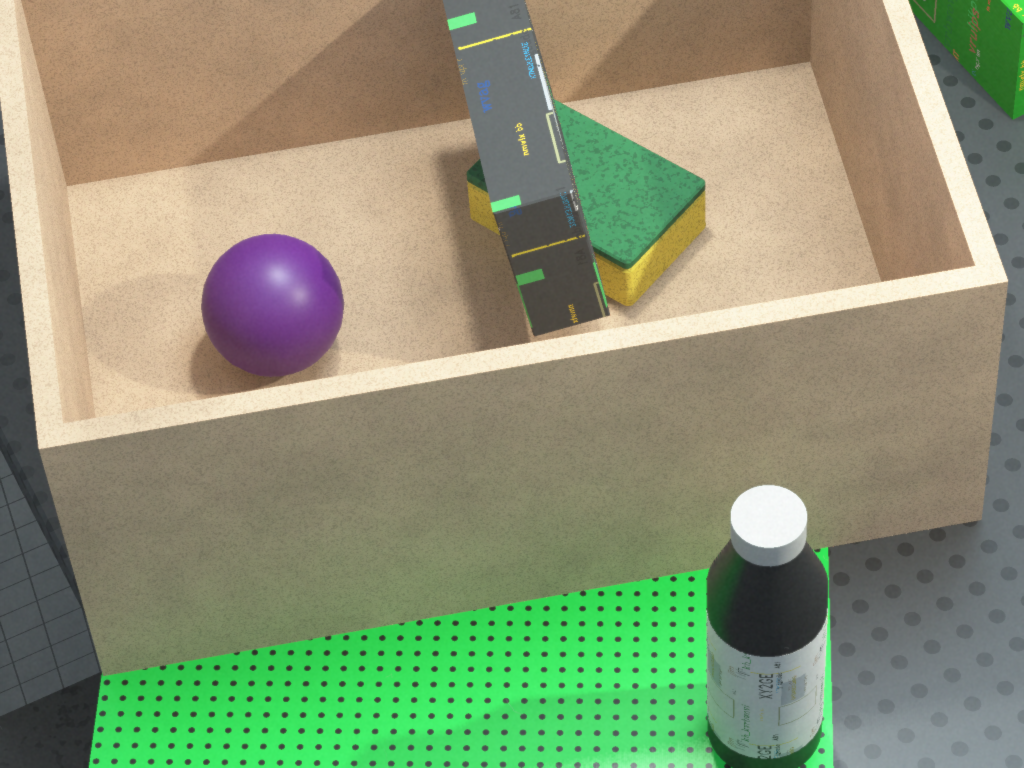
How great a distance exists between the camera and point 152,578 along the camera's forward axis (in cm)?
137.4

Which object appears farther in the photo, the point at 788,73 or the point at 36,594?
the point at 36,594

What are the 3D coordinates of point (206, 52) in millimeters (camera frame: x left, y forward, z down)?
(147, 1543, -159)

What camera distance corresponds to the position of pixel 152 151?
159.0cm

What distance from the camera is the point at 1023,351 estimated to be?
59.41 inches

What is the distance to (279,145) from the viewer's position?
1.60 meters

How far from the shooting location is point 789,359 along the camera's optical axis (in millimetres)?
1332

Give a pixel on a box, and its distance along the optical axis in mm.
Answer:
(526,163), 1425 mm

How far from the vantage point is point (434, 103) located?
159.9cm

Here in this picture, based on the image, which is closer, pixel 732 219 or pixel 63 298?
pixel 63 298

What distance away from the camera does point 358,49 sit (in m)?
1.56

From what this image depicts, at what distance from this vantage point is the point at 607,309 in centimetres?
147.3

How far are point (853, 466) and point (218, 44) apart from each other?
1.239 ft

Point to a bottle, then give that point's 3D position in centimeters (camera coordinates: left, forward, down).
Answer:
(766, 635), at (-10.2, 128.9, 10.1)

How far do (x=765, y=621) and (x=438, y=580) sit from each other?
0.607 feet

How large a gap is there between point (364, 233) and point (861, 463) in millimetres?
301

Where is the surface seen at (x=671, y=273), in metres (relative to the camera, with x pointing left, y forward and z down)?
(-0.077, 1.545, -0.053)

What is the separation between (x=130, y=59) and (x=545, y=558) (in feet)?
1.08
